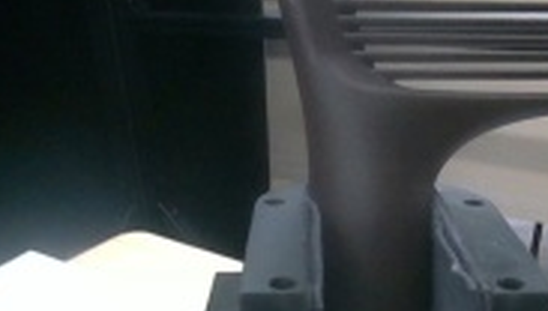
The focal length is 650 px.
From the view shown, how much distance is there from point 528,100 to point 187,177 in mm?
1444

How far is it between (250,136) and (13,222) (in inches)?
21.02

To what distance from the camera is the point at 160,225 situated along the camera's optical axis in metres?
1.547

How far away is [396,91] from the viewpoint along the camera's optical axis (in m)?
0.078

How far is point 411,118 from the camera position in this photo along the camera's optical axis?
7.8 centimetres

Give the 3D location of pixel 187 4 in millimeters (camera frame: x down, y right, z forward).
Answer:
(-305, -173, 1357)

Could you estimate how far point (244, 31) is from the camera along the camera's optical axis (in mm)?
1269

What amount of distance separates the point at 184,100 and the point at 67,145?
29.0 centimetres

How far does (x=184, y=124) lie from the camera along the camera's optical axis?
4.774ft

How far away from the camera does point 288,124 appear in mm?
1625

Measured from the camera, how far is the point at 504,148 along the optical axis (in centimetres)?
140.6

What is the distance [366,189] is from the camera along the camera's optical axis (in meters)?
0.081

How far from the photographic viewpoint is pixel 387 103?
0.255 feet

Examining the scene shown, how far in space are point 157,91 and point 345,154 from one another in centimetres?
140.8

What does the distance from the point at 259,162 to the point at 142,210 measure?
313mm

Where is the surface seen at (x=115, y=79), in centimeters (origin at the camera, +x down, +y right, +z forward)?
(-16.1, -33.6, 142.6)

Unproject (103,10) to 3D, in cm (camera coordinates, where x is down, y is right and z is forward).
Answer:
(-29.6, -34.7, 138.1)
